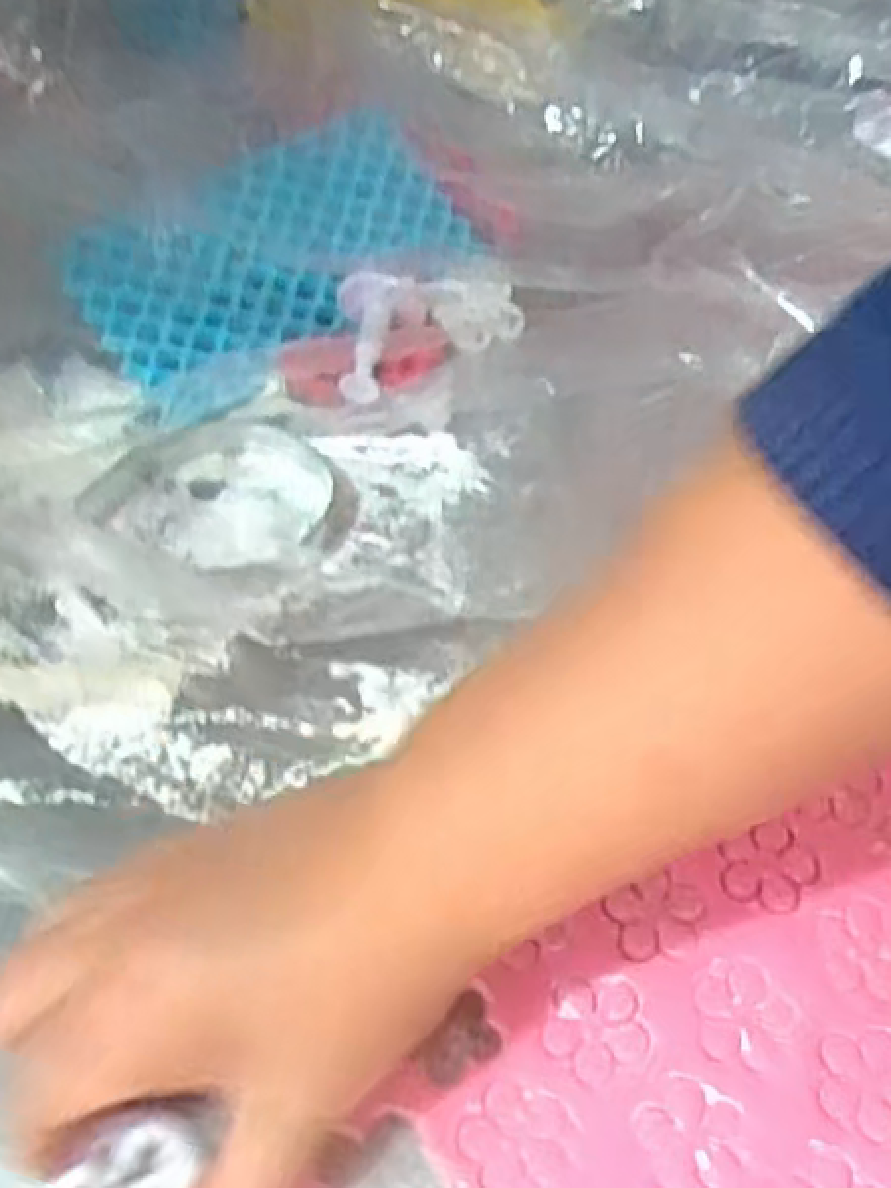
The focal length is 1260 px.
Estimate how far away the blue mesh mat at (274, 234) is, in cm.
47.2
